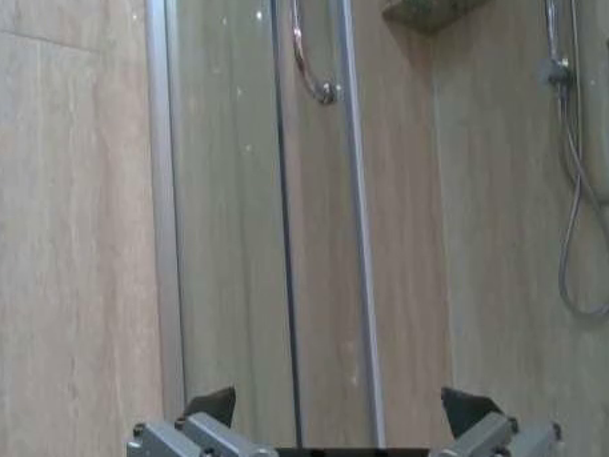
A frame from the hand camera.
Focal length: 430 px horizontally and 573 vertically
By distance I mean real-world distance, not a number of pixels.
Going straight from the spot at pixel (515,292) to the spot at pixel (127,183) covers 91 cm.
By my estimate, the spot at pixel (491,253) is 112 cm from the camera.
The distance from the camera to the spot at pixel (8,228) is 68 cm.
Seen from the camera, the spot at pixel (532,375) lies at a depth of 102 cm.
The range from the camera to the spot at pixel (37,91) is 72 cm.
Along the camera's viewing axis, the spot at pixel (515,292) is 106 cm out.
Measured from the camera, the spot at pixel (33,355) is 68 cm away.
